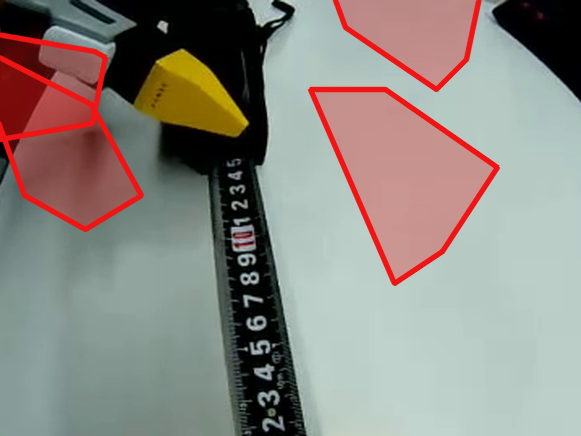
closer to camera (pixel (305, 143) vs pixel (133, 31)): Pixel (133, 31).
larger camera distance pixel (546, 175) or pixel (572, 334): Pixel (546, 175).
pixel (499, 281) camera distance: 0.152 m.
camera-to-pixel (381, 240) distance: 0.163 m.
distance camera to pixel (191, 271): 0.157 m.
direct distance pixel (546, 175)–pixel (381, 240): 0.149 m.
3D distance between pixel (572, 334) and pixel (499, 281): 0.059 m.
